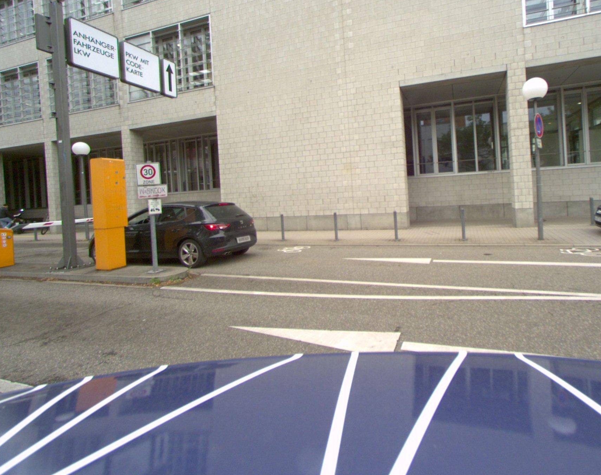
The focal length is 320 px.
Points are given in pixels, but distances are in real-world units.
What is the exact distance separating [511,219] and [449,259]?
617 centimetres

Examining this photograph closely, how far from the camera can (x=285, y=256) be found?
874 centimetres

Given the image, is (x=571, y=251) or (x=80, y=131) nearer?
(x=571, y=251)

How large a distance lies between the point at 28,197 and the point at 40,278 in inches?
821

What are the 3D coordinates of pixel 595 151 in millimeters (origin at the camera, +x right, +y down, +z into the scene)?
(10433, -2941, 9412)

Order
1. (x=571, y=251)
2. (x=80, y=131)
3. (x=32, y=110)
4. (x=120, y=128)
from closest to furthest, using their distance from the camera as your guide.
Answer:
1. (x=571, y=251)
2. (x=120, y=128)
3. (x=80, y=131)
4. (x=32, y=110)

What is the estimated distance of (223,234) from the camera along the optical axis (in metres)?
7.33

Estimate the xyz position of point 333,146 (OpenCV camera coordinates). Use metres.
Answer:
(1.19, -3.23, 10.98)

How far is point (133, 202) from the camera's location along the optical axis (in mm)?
6299

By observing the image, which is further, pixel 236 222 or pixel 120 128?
pixel 120 128

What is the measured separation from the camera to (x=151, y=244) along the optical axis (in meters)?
7.93

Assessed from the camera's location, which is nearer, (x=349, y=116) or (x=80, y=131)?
(x=349, y=116)

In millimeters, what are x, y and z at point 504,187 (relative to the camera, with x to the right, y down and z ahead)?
(7622, -1790, 10668)

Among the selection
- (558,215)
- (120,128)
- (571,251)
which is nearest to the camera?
(571,251)

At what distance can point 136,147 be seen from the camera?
15893mm

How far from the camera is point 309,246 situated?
9.77 m

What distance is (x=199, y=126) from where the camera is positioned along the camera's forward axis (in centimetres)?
1462

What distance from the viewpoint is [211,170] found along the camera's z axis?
17540 millimetres

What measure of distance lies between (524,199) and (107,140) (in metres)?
19.0

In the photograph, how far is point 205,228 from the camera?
7.18 meters

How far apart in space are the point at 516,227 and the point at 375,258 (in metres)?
5.41

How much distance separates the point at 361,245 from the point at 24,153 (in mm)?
22059

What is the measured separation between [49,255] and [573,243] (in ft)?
51.6
